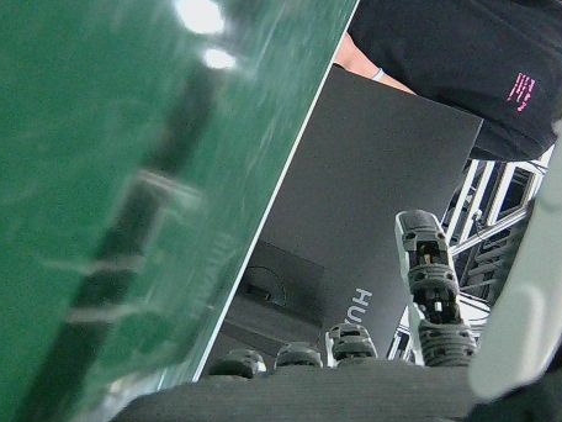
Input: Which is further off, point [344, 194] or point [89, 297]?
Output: Point [344, 194].
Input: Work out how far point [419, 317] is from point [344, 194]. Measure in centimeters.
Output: Roughly 42.7 centimeters.
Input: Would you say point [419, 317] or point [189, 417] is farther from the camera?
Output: Point [419, 317].
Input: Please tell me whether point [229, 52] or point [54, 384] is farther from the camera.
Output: Point [229, 52].
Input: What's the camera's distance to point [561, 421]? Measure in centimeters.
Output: Roughly 6.3 centimeters.
